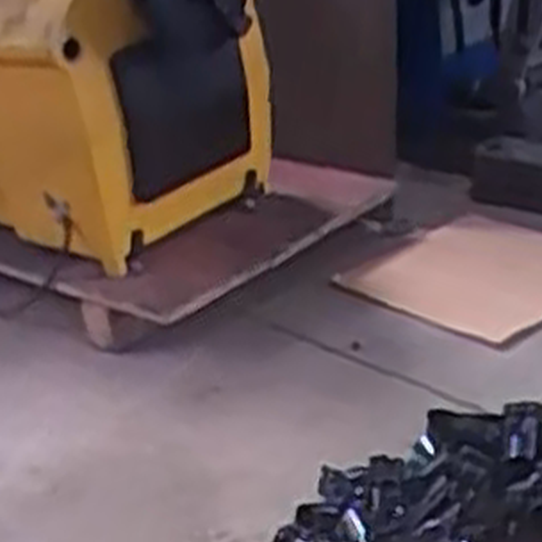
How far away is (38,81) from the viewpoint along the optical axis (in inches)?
57.02

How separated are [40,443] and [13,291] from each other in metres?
0.317

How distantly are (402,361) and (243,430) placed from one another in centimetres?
19.3

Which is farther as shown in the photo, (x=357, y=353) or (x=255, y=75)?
(x=255, y=75)

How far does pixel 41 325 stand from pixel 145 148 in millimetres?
276

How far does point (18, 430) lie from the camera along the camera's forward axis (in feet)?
4.691

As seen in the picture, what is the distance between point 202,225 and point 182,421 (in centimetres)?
30.3

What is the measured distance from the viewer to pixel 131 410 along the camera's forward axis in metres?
1.423

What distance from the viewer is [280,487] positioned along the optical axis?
123.4 centimetres

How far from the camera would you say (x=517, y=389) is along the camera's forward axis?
1.272m

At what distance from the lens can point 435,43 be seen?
196.1cm

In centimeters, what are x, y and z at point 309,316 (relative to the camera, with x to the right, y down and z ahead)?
(4.6, 5.5, 156.7)

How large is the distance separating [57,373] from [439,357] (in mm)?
448

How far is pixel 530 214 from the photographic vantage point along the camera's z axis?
1.690m

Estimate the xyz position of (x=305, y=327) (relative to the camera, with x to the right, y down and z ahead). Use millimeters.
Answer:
(42, 67, 1546)

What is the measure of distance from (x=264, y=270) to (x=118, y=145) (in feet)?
0.790

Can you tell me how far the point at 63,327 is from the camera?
1577mm

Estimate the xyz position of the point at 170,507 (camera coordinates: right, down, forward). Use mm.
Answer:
(-97, 226, 1233)

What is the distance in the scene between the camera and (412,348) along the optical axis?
143.2 cm
